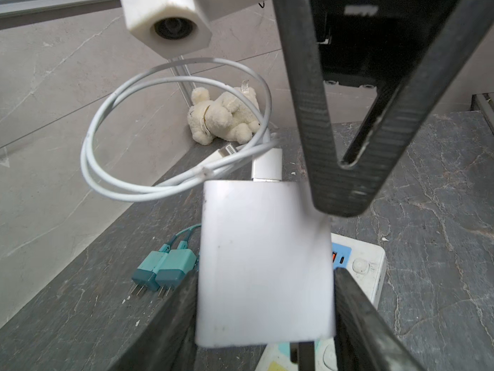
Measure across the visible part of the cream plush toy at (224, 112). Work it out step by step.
Actual size ≈ 12.2 cm
Edges: (220, 137), (228, 92)
Apparent size = √((228 - 220)² + (137 - 92)²) = 46 px
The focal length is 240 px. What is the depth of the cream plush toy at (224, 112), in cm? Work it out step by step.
Depth = focal length × actual size / apparent size = 240 × 12.2 / 46 = 63.7 cm
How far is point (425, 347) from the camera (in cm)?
20.9
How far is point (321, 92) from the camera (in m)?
0.070
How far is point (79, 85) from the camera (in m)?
0.520
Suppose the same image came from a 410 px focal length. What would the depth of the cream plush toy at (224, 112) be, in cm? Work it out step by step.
Depth = focal length × actual size / apparent size = 410 × 12.2 / 46 = 108.7 cm
